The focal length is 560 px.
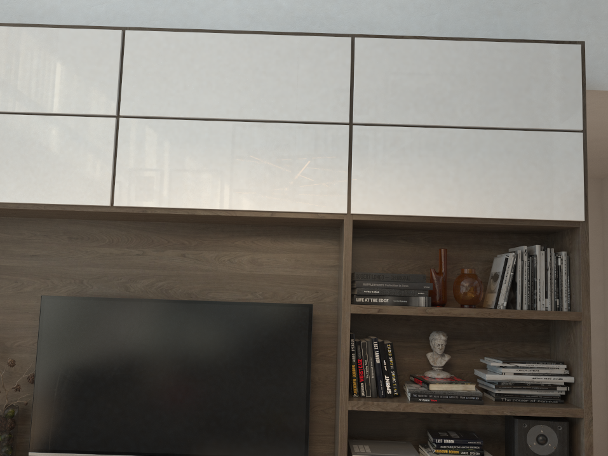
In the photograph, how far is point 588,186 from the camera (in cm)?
477

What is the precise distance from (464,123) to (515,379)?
111cm

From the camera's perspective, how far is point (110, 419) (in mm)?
2464

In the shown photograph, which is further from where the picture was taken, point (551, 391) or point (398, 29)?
point (398, 29)

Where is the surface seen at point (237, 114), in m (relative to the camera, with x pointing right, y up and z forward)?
(-0.29, 0.49, 2.42)

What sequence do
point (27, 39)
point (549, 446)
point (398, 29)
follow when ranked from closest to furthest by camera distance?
point (549, 446)
point (27, 39)
point (398, 29)

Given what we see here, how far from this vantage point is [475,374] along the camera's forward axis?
8.27 ft

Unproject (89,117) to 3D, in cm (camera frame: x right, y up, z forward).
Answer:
(-92, 47, 242)

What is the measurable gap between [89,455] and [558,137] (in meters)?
2.45

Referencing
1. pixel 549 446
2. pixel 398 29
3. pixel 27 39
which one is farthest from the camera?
pixel 398 29

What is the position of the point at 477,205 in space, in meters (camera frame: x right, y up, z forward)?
(0.73, 0.09, 2.37)

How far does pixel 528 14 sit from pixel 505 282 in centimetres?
139

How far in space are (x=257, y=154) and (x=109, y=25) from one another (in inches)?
44.4

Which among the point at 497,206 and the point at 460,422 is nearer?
the point at 497,206

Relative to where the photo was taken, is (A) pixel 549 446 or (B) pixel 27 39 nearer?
(A) pixel 549 446

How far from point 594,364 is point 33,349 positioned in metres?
4.17

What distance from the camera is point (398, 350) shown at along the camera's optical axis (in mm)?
2632

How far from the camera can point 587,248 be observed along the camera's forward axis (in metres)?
2.37

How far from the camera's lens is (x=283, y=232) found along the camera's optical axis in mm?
2695

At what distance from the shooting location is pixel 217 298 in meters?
2.66

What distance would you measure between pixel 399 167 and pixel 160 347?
4.30ft

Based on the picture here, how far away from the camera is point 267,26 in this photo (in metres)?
2.83

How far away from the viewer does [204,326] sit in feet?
8.23
